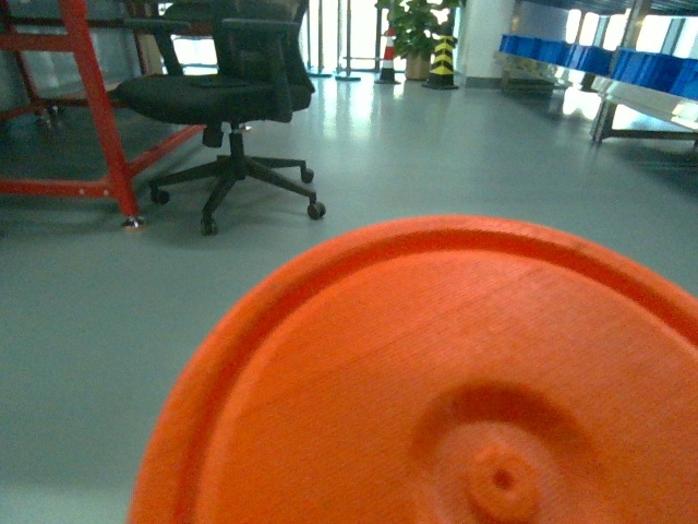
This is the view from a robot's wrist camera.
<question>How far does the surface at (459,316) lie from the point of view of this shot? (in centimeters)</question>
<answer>10.8 cm</answer>
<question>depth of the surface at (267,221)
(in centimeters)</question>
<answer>153.7 cm</answer>
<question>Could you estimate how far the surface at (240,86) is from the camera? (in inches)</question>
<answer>52.8 in</answer>
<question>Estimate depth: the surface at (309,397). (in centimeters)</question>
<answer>9.8 cm</answer>
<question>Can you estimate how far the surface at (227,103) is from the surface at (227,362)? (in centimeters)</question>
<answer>127.2 cm</answer>
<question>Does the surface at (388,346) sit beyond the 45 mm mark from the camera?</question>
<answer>yes</answer>
